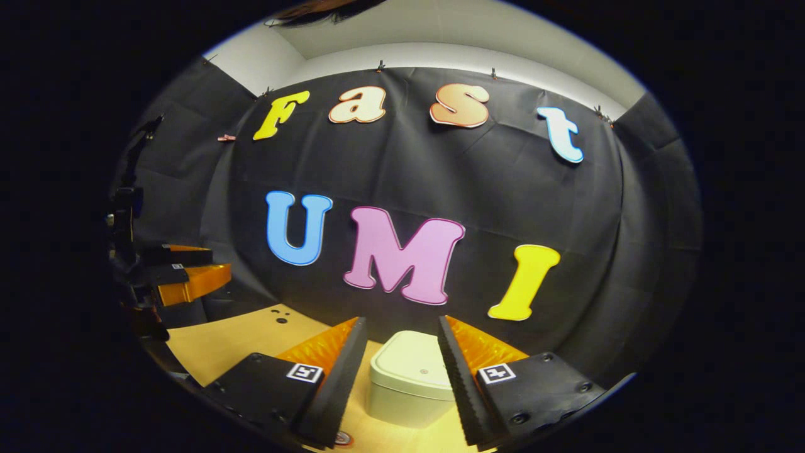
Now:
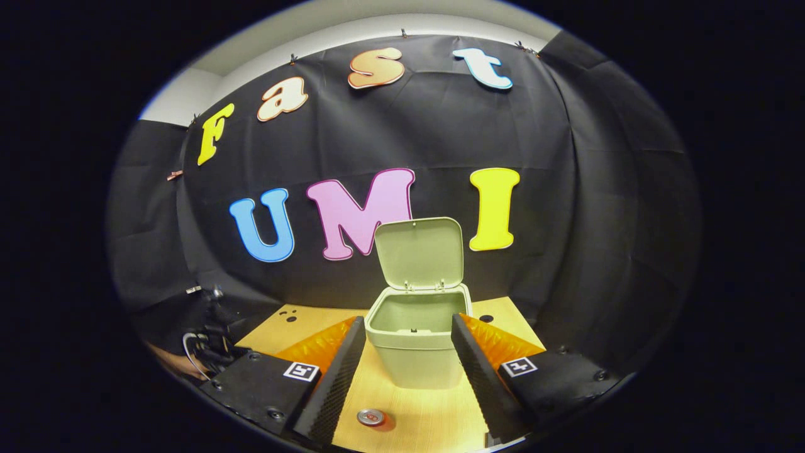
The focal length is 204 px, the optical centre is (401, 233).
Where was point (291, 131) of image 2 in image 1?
[357, 143]
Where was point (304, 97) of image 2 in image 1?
[381, 112]
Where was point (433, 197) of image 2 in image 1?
[473, 257]
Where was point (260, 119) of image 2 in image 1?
[331, 119]
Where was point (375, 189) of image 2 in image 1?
[421, 233]
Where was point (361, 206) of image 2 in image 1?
[401, 245]
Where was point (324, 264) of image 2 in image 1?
[340, 285]
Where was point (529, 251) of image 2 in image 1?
[538, 327]
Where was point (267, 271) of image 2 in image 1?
[278, 268]
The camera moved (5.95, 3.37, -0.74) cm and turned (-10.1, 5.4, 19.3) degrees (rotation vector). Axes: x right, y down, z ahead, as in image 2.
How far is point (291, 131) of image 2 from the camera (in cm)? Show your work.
In image 1: (357, 143)
Lens distortion: too large to triangulate
Depth ≈ 54.2 cm
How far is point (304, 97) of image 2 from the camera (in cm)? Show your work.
In image 1: (381, 112)
Lens distortion: too large to triangulate
Depth ≈ 49.5 cm
